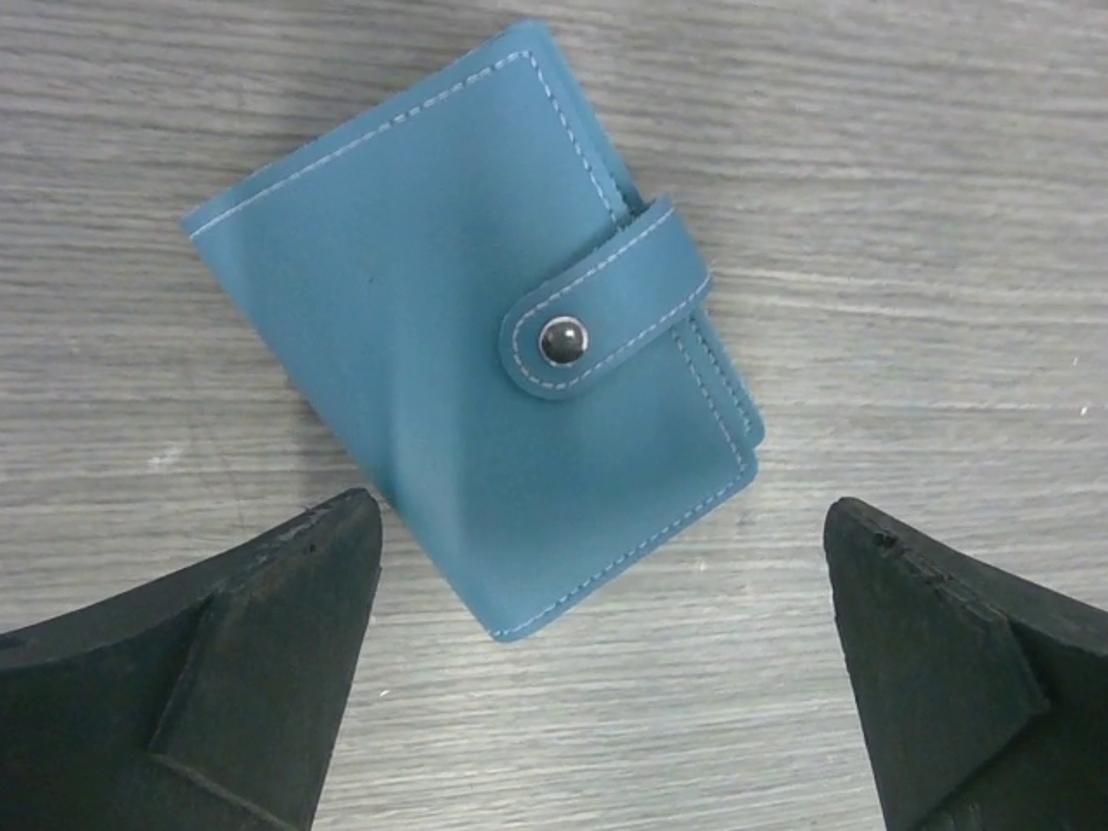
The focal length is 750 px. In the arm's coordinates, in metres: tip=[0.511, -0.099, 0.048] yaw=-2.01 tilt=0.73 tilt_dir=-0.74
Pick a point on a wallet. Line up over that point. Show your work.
Wallet: at (463, 281)
Going straight down, the gripper lands at: (592, 501)
Offset right in the image: about -0.025 m
Offset up in the image: about 0.044 m
Image right, in the arm's axes = (cos(yaw), sin(yaw)) = (cos(-2.01), sin(-2.01)) = (-0.425, -0.905)
Image up, in the arm's axes = (-sin(yaw), cos(yaw)) = (0.905, -0.425)
Move = offset right * image right + offset up * image up = -0.025 * (-0.425, -0.905) + 0.044 * (0.905, -0.425) = (0.050, 0.004) m
Target = tip + move = (0.511, -0.099) + (0.050, 0.004) = (0.561, -0.095) m
Length of the move = sqrt(0.050^2 + 0.004^2) = 0.050 m
Already lined up (within 0.02 m)? 0.050 >= 0.02, so no
